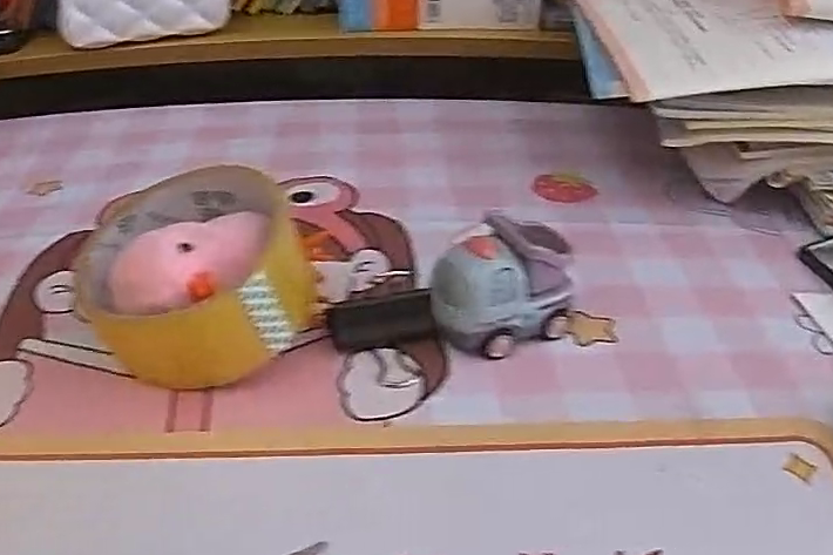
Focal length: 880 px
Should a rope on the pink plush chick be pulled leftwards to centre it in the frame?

no

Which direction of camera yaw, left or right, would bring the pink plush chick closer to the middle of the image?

left

